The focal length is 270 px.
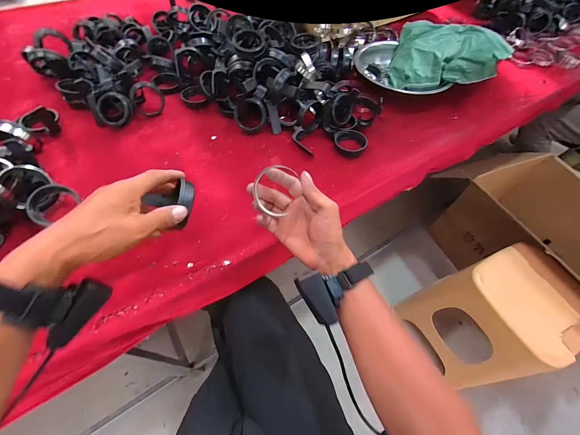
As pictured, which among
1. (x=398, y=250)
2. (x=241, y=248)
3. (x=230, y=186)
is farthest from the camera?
(x=398, y=250)

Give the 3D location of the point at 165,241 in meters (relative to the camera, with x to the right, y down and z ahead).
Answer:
(-0.211, 0.041, 0.453)

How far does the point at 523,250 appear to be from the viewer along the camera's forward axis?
73.7 centimetres

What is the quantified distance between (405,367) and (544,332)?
625 millimetres

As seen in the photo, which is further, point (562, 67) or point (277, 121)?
point (562, 67)

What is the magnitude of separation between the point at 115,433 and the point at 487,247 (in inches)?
54.84

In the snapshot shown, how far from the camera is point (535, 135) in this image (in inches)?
39.68

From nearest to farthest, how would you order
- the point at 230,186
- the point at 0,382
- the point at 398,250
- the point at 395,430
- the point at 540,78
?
1. the point at 0,382
2. the point at 395,430
3. the point at 230,186
4. the point at 540,78
5. the point at 398,250

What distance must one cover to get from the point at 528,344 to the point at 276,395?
0.67m

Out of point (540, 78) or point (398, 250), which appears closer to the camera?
point (540, 78)

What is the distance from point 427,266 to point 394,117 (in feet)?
2.51

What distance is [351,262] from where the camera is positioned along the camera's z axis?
0.37m

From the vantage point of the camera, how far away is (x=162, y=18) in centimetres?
80.7

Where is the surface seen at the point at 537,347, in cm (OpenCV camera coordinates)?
(61.3, 32.1, 66.5)

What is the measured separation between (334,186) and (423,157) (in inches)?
7.65

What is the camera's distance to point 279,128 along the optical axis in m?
0.61

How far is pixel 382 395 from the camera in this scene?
31.3cm

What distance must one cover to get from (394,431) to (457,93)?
2.429 ft

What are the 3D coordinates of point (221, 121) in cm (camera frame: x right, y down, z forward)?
(-15.9, -22.3, 62.3)

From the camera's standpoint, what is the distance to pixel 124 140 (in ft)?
1.92

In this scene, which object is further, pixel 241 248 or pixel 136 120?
pixel 136 120

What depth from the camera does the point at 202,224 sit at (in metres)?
0.47

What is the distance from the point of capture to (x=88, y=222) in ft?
0.86
